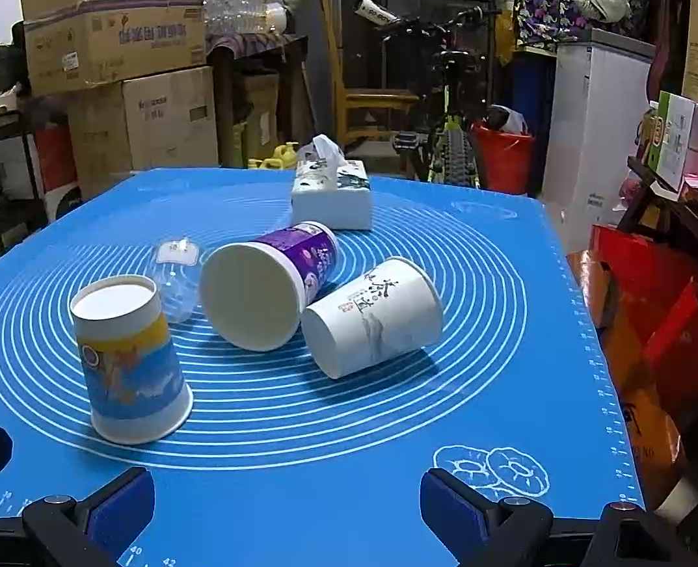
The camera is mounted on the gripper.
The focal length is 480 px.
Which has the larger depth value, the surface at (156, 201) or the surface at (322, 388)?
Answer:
surface at (156, 201)
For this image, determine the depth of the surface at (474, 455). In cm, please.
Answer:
26.3
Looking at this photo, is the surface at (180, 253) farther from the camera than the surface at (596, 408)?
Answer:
Yes.
